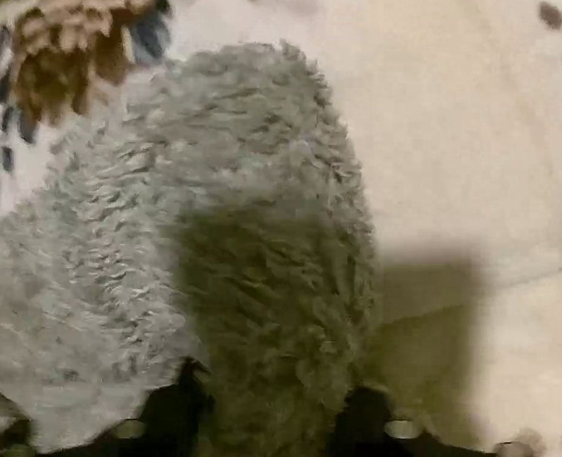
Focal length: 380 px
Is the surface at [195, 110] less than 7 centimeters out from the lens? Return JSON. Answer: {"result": false}
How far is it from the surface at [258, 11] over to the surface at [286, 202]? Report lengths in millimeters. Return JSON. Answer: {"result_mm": 80}
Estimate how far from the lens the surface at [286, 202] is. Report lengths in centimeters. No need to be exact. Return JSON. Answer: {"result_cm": 11}
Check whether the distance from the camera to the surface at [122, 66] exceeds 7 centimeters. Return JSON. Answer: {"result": true}
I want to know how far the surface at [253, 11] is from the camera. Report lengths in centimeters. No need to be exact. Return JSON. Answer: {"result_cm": 13}
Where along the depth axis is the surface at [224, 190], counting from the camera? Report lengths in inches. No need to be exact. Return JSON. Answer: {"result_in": 4}
